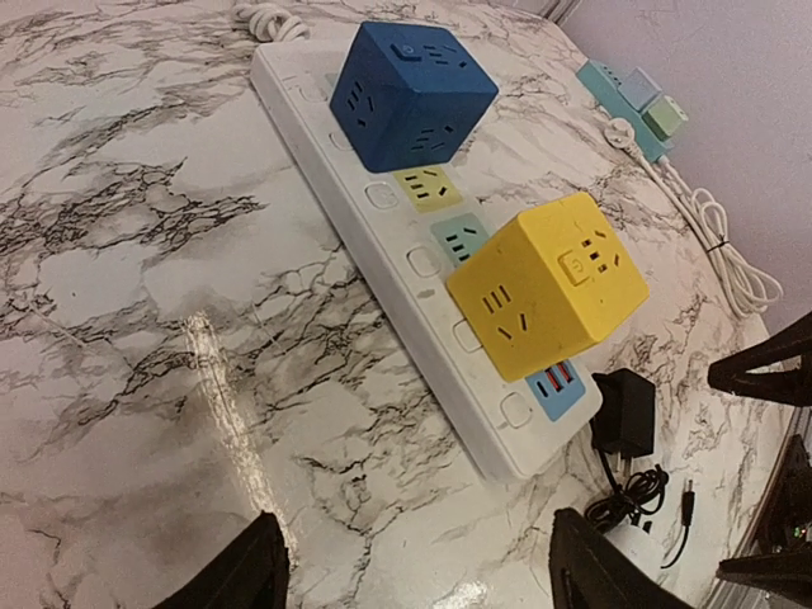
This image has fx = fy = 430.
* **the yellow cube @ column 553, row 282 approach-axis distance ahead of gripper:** 83 millimetres.
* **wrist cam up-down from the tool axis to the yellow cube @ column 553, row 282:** 33 millimetres up.
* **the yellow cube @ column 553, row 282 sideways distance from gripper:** 51 millimetres right.
